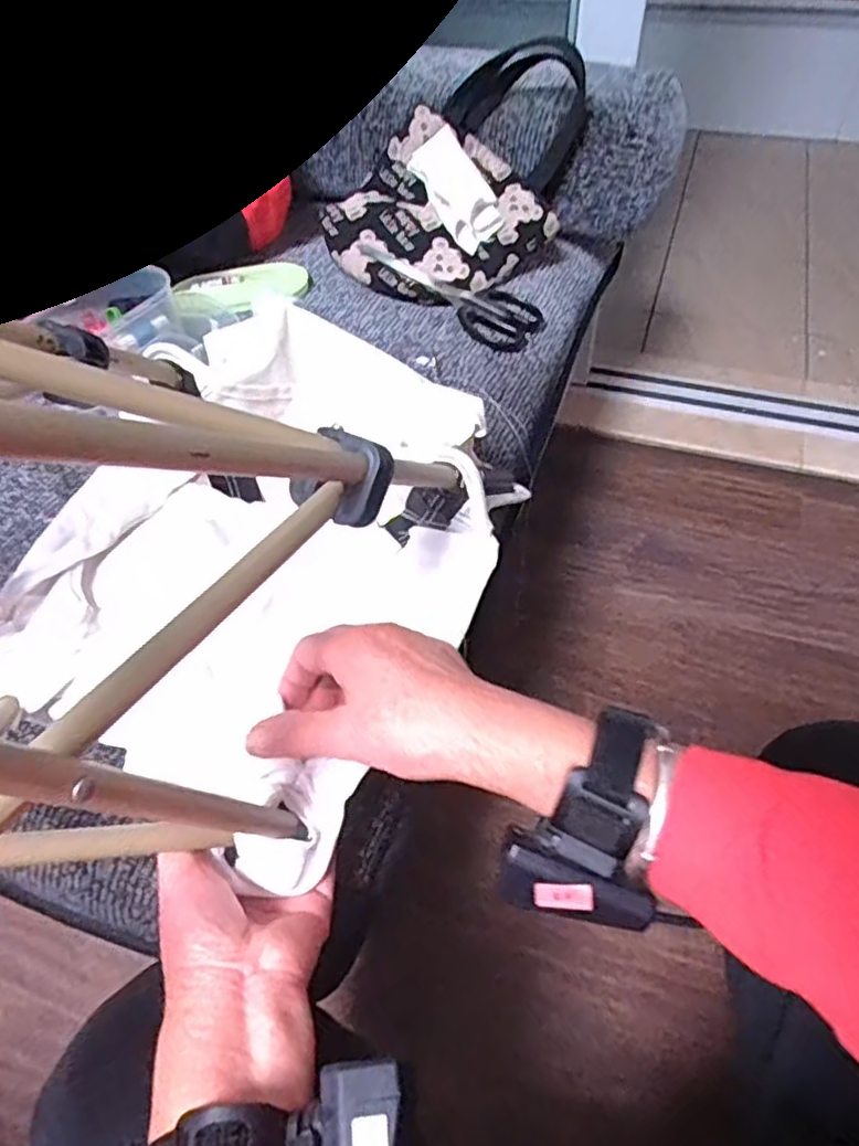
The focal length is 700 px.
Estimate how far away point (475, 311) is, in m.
0.697
